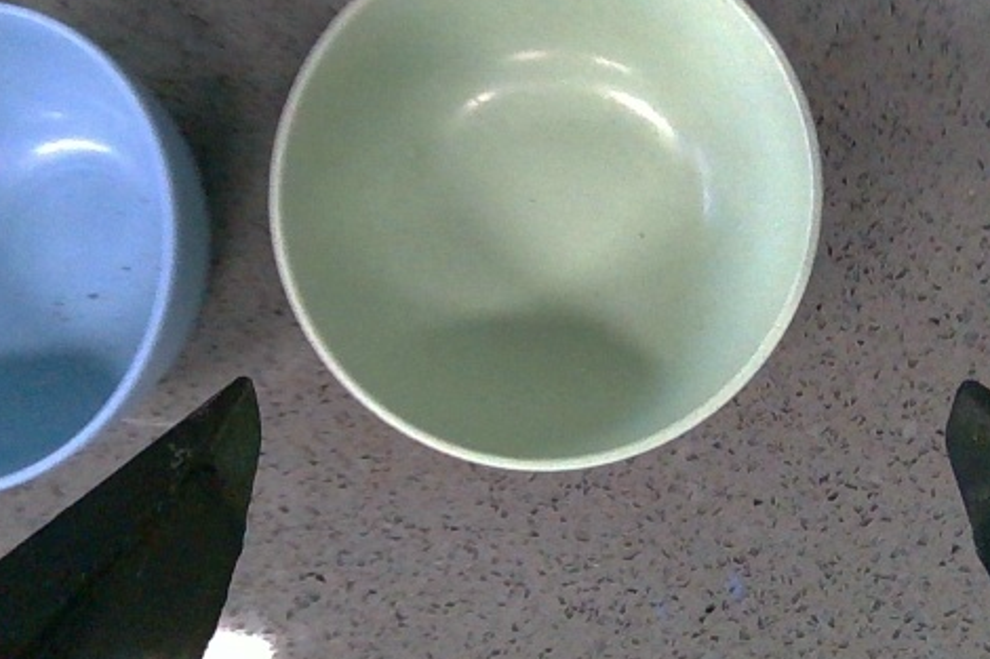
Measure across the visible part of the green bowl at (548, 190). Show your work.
Actual size: about 12.9 cm
Opposite edges: (270, 194), (820, 194)
Size in pixels = 820 - 270 = 550 px
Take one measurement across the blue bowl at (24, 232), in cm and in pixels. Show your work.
Actual size: about 12.2 cm
Opposite edges: (24, 9), (24, 481)
Size in pixels = 481 - 9 = 472 px
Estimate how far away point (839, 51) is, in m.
0.25
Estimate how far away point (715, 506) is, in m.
0.24
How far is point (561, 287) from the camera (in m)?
0.25
